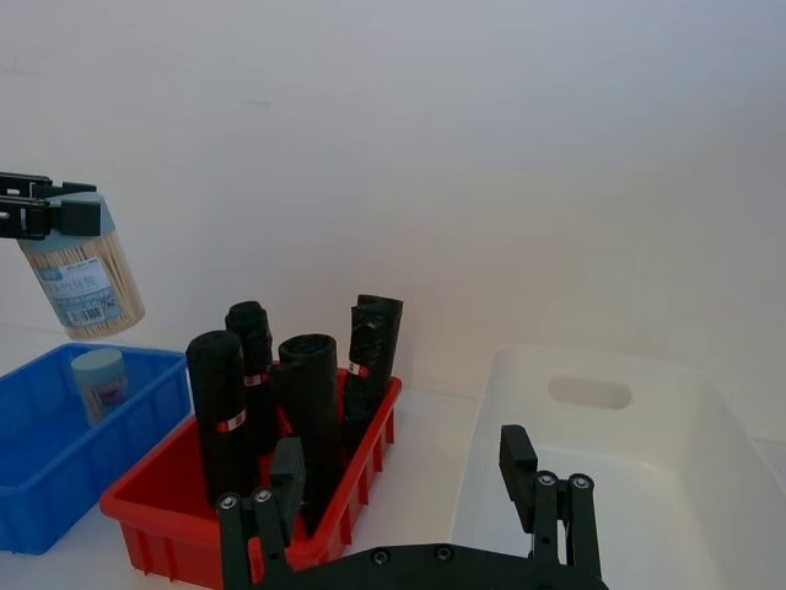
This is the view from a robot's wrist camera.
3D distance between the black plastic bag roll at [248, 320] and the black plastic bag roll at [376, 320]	12 cm
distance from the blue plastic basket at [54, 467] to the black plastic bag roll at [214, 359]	16 cm
